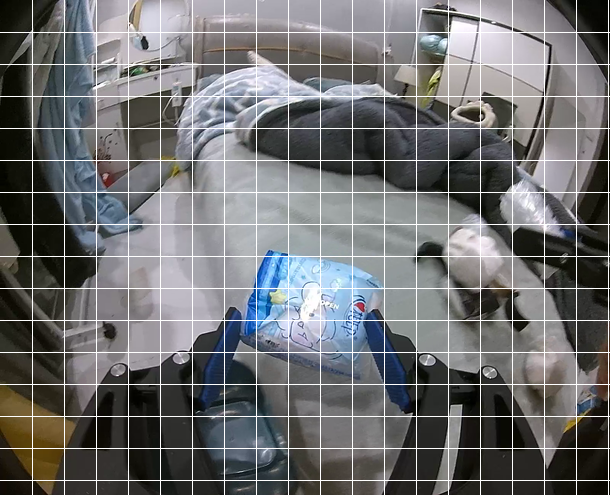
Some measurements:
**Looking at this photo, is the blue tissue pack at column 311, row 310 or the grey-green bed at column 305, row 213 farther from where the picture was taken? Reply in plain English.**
Of the blue tissue pack at column 311, row 310 and the grey-green bed at column 305, row 213, the more remote from the camera is the grey-green bed.

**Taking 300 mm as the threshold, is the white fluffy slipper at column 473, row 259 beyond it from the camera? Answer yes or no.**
No.

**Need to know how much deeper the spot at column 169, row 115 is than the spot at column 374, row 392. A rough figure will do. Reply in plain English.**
From the viewpoint, the spot at column 169, row 115 is farther than the spot at column 374, row 392 by approximately 939 mm.

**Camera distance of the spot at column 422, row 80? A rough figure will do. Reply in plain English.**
The camera is separated from the spot at column 422, row 80 by 1781 mm.

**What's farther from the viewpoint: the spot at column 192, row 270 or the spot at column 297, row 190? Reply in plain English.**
Comparing how far the spot at column 192, row 270 and the spot at column 297, row 190 are from the camera, the farther is the spot at column 192, row 270.

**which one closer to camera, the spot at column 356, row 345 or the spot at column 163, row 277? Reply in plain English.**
Of the spot at column 356, row 345 and the spot at column 163, row 277, the shallower in depth is the spot at column 356, row 345.

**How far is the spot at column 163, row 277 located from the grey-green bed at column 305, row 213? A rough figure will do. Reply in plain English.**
The grey-green bed at column 305, row 213 lies at a distance from the spot at column 163, row 277 of about 664 mm.

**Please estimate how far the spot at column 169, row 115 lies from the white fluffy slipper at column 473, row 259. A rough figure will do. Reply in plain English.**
A string stretched from the spot at column 169, row 115 to the white fluffy slipper at column 473, row 259 would measure 1586 mm.

